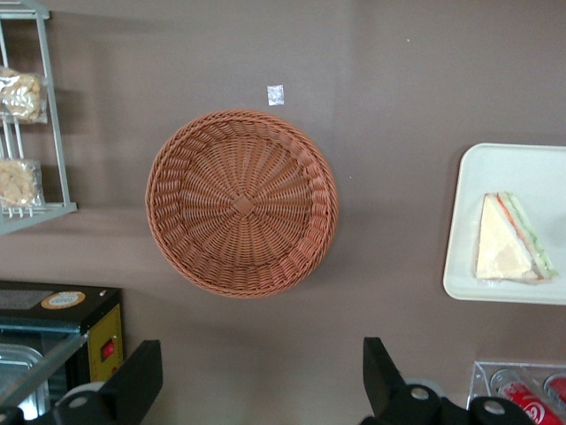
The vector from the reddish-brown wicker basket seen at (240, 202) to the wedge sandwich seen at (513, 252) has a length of 16.9 inches.
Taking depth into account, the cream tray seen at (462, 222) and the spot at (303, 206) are 10.5 inches apart.
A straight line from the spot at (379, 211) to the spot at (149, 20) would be 18.6 inches long.
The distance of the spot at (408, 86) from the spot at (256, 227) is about 12.9 inches.
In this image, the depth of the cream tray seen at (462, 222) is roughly 22.4 inches.
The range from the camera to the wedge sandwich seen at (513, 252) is 20.4 inches.
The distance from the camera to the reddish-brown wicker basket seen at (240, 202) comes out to 22.2 inches.
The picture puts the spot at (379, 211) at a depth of 22.6 inches.
